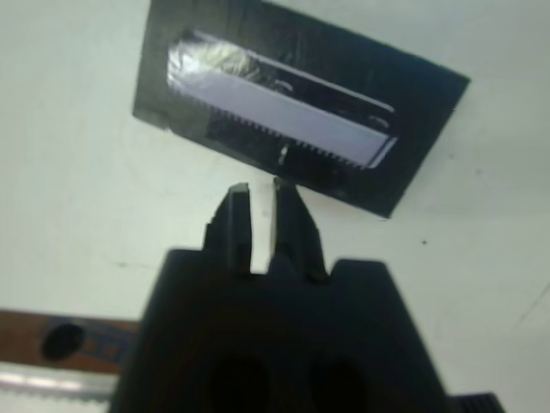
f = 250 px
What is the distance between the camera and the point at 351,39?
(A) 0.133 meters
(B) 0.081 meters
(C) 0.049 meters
(B) 0.081 meters
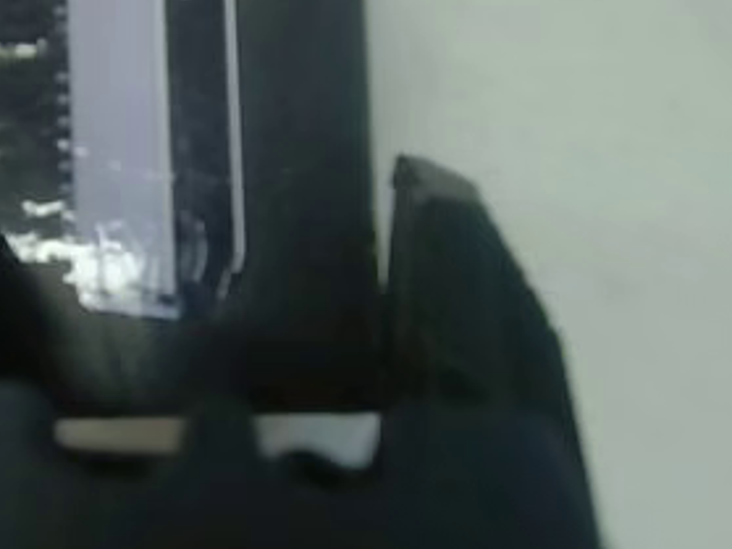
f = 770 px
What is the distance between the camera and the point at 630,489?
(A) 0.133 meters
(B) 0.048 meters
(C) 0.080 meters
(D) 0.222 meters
(A) 0.133 meters
